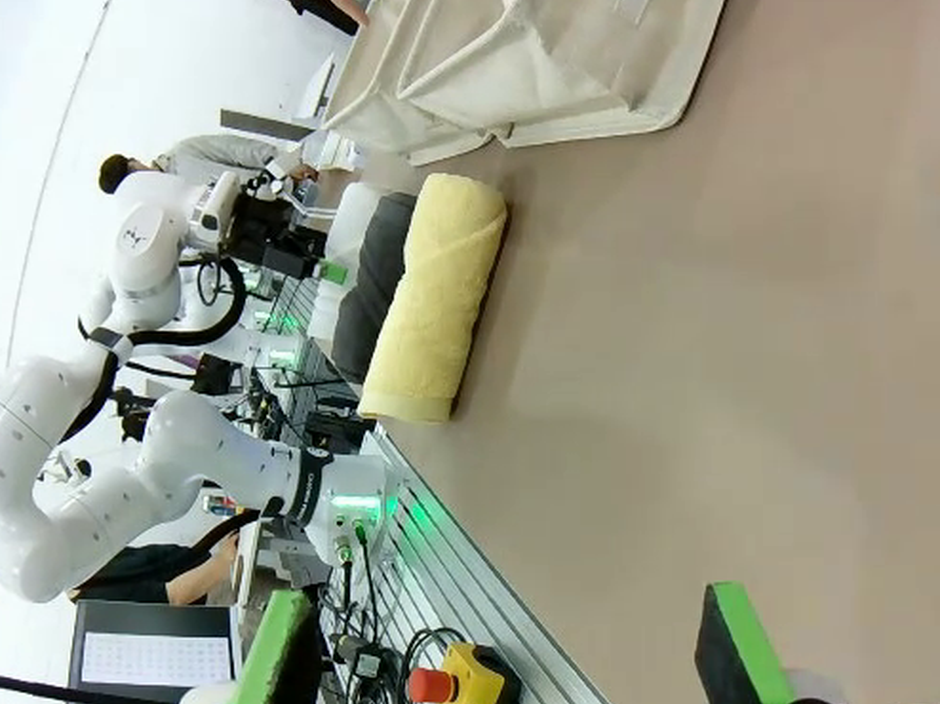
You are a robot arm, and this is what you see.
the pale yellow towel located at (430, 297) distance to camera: 55.8 cm
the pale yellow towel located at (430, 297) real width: 7.3 cm
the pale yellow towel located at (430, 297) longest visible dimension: 21.1 cm
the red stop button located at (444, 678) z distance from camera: 67.2 cm
